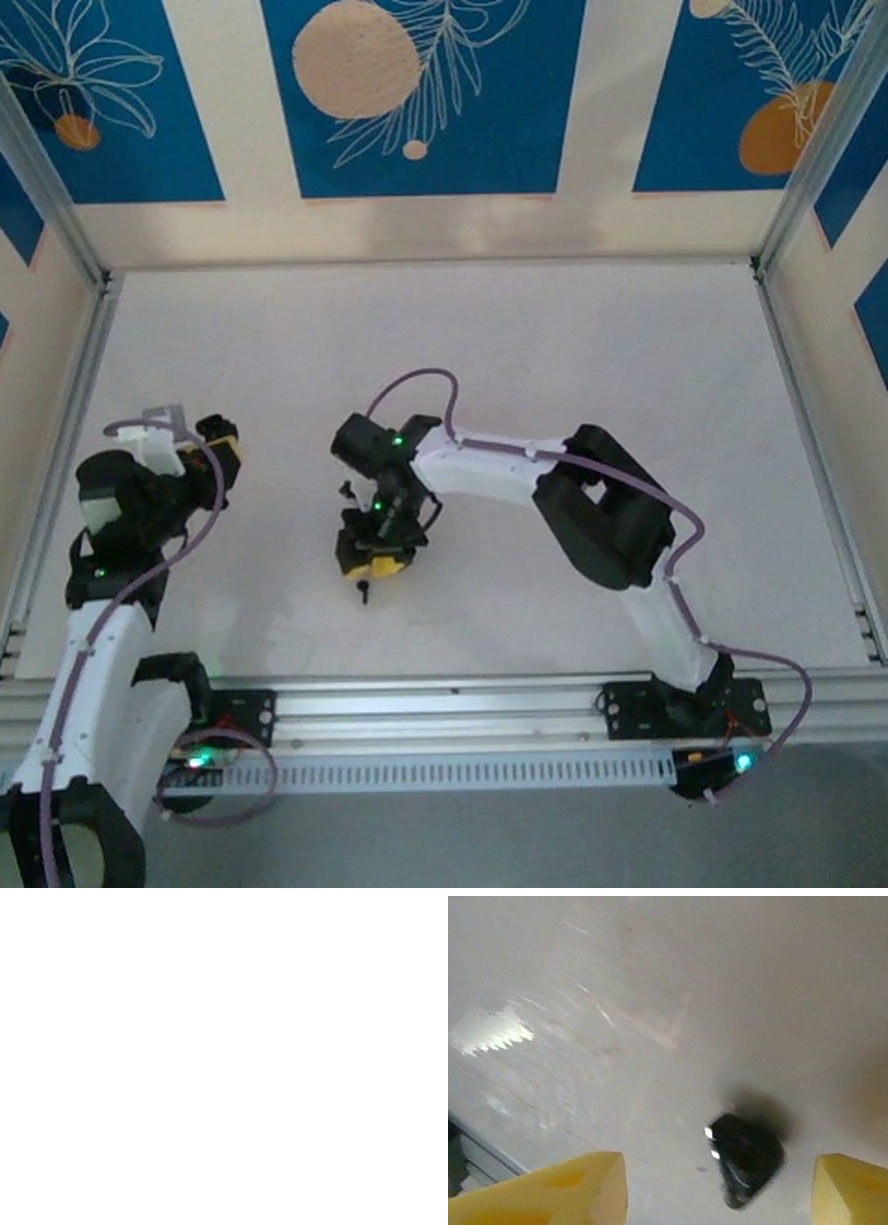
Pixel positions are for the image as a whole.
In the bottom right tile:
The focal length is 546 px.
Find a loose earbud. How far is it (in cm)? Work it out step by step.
Position in the image: (743, 1159)
Endpoints: (737, 1115), (759, 1192)
Size in the image = √((759 - 737)² + (1192 - 1115)²) = 80 px
Actual size ≈ 1.5 cm
Depth = focal length · actual size / size in the image = 546 · 1.5 / 80 = 10.2 cm
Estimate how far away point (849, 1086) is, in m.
0.091
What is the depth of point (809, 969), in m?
0.081
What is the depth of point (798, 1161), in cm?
11.2
